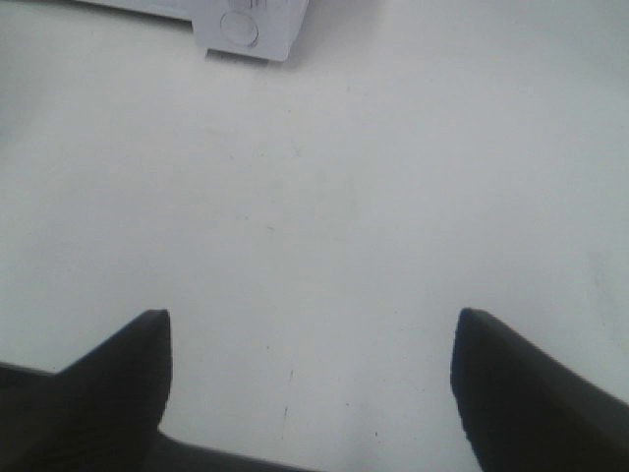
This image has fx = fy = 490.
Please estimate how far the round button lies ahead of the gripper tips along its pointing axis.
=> The round button is 15.4 inches ahead.
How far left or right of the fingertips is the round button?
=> 2.4 inches left, more or less.
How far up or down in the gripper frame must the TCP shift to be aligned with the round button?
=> Nudge it 2.9 inches up.
